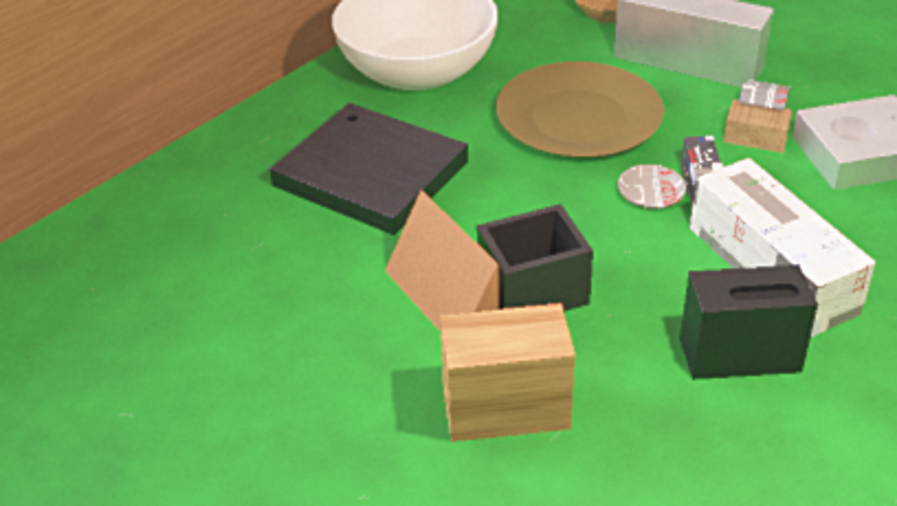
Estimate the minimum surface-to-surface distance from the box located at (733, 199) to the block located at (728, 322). 1 cm
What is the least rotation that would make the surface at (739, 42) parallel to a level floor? 90 degrees
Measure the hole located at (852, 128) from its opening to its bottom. 2 cm
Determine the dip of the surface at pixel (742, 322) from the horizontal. 90 degrees
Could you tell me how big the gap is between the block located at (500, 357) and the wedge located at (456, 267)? 4 cm
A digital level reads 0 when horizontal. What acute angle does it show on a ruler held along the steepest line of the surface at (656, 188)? 2 degrees
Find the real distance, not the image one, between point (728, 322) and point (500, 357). 18 cm
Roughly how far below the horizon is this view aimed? 42 degrees
